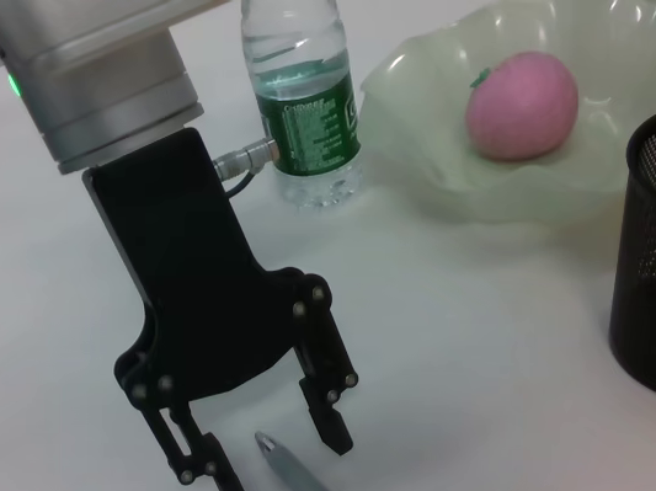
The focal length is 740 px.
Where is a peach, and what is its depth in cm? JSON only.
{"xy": [521, 106], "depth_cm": 43.8}
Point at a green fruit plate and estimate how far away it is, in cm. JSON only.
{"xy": [421, 137], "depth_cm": 49.7}
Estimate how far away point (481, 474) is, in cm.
32.0
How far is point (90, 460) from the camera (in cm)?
37.3
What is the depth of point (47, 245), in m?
0.524
